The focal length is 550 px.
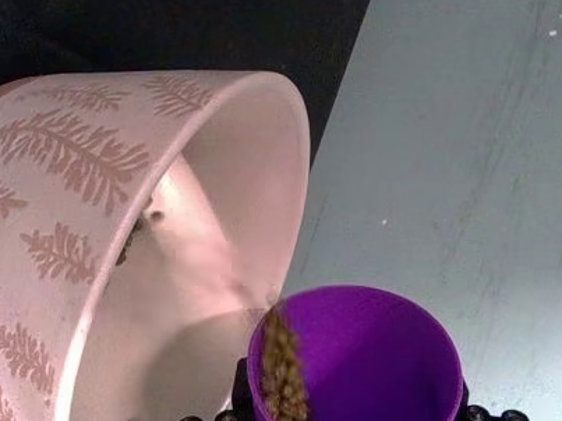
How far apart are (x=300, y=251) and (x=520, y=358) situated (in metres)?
0.320

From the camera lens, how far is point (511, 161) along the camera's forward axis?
28.28 inches

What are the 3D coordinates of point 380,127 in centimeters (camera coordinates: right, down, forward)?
(14.1, -11.8, 77.1)

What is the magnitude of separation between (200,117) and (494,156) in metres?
0.677

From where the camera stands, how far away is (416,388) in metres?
0.160

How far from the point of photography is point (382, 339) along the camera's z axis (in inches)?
6.43

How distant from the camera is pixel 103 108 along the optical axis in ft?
0.439

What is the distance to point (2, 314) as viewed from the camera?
120 mm

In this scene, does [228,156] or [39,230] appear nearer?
[39,230]

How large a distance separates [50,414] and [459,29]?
0.765 m

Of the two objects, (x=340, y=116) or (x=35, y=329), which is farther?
(x=340, y=116)

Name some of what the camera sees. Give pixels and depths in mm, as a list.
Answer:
- beans (282, 368): 160 mm

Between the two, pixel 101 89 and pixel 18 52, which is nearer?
pixel 101 89

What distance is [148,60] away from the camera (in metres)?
0.225

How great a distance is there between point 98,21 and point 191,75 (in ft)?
0.228

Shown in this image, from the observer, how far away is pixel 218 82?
13.5cm

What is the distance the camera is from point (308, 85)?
0.407m

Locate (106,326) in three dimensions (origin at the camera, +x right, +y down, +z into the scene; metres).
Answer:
(-0.067, 0.044, 0.217)
